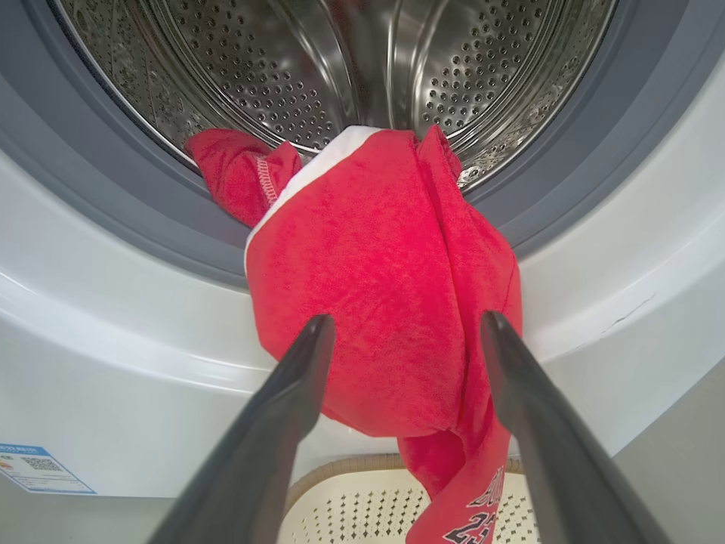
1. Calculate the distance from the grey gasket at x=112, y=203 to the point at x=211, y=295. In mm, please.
approximately 73 mm
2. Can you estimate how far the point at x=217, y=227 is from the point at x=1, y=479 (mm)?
approximately 447 mm
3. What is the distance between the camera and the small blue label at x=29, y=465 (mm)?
approximately 389 mm
